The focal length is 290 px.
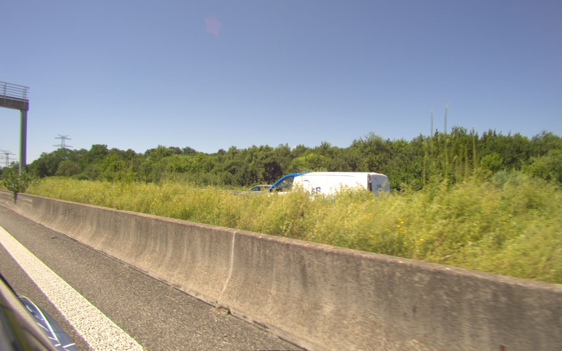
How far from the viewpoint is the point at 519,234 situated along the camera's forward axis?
256 centimetres

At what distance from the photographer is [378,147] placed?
196 ft

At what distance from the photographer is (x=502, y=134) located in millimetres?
51853

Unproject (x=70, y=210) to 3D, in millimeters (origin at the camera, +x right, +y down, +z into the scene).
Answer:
(-5515, 940, 7803)

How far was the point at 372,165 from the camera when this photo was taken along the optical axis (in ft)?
172

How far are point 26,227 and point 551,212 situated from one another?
11909 millimetres

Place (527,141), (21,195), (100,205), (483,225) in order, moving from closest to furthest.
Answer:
(483,225) → (100,205) → (21,195) → (527,141)

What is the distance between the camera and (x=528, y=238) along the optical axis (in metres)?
2.46

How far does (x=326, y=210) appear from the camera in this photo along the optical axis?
4177 mm

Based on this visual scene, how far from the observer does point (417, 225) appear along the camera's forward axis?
111 inches

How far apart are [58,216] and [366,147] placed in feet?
186

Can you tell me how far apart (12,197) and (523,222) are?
1935 cm

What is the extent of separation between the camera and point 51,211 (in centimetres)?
920

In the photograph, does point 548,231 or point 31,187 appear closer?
point 548,231

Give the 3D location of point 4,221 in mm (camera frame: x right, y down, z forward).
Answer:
(-9693, 1620, 10415)

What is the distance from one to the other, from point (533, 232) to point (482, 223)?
36 centimetres

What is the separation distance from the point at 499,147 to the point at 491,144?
48.9 inches

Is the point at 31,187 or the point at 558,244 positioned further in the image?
the point at 31,187

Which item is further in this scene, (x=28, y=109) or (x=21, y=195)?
(x=28, y=109)

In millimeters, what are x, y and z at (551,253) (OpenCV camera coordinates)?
(1851, 517, 1965)

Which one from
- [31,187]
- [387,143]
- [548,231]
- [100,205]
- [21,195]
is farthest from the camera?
[387,143]

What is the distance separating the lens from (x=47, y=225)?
8610 millimetres

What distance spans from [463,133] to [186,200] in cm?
6092
